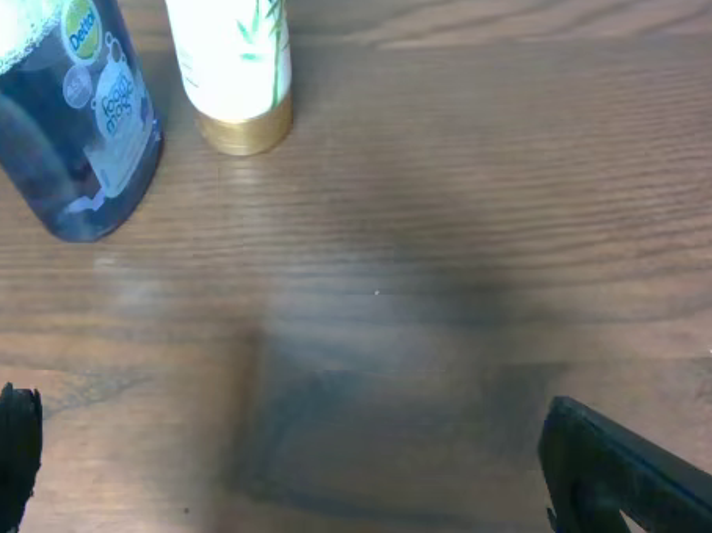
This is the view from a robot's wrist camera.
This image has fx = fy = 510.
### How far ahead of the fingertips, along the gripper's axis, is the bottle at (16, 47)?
9.0cm.

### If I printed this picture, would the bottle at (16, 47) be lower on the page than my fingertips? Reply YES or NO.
NO.

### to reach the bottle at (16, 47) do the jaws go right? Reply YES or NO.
NO.

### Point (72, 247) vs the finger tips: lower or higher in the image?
Higher.

